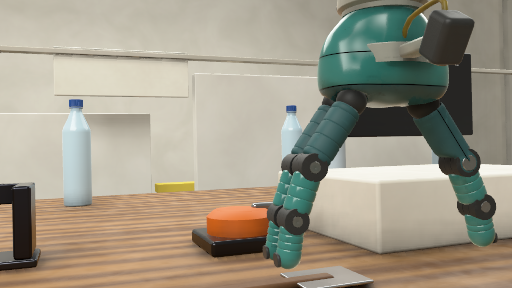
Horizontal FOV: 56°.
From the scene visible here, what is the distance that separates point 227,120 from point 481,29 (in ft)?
12.787

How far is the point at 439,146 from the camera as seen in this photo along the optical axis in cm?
32.7

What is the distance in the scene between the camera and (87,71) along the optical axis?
1.783 meters

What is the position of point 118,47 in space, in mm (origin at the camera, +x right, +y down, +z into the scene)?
(-1029, -722, 3570)

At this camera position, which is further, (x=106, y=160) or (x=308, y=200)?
(x=106, y=160)

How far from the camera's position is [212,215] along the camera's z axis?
623 mm

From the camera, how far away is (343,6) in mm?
313

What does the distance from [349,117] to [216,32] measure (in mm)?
3680

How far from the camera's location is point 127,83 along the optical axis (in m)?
1.834

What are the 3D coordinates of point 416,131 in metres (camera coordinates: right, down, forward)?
(0.481, -0.037, 1.429)

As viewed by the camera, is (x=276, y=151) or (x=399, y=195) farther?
(x=276, y=151)

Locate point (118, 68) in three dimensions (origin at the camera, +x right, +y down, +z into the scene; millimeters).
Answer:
(-525, -289, 1823)

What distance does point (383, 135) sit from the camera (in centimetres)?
138.7

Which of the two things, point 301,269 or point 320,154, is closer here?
point 320,154

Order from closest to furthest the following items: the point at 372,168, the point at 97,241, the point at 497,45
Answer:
the point at 97,241 < the point at 372,168 < the point at 497,45

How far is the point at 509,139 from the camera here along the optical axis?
4.905 metres

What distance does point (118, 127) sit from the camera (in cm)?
201.3

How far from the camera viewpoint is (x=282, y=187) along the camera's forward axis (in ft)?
1.015

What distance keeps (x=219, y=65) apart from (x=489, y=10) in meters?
2.975

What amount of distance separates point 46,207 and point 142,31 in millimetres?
2708

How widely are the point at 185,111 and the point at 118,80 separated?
1923 millimetres

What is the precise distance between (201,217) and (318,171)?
66.2 centimetres

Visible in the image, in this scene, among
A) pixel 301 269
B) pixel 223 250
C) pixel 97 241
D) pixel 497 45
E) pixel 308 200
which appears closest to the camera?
pixel 308 200
